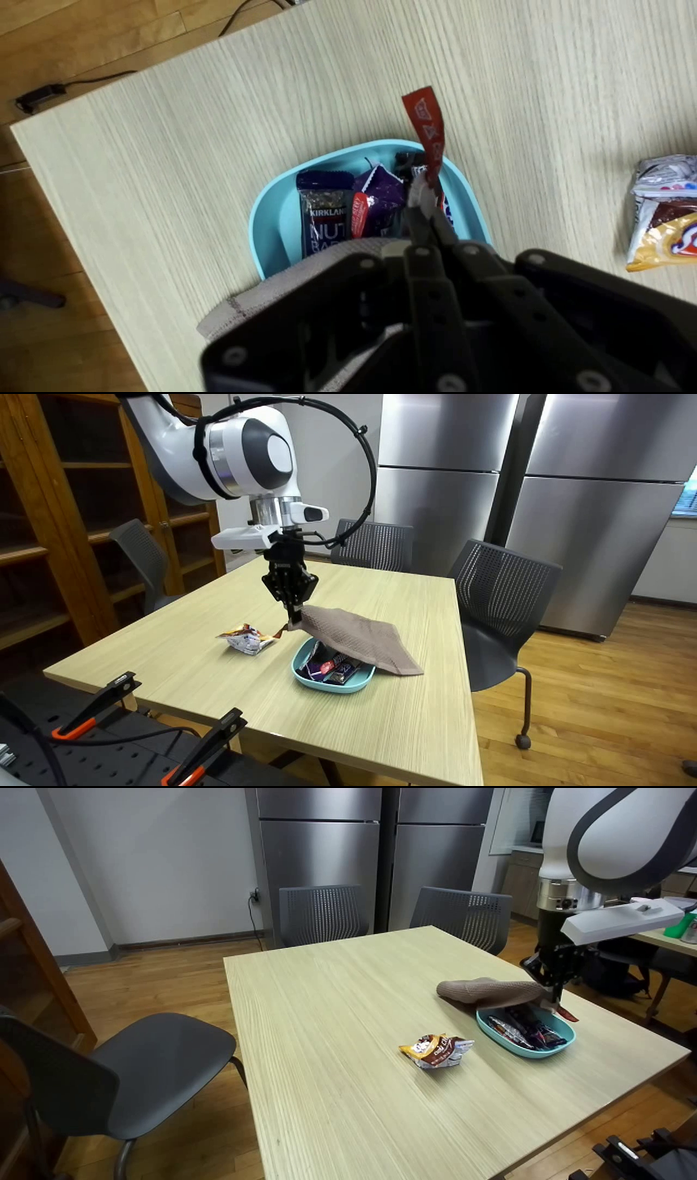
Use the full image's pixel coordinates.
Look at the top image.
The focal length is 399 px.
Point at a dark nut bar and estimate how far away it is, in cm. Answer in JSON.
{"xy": [327, 212], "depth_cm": 32.2}
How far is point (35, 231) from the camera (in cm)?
131.6
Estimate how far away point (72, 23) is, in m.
1.144
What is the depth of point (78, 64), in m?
1.177
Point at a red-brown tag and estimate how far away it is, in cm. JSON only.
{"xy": [428, 127], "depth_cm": 17.2}
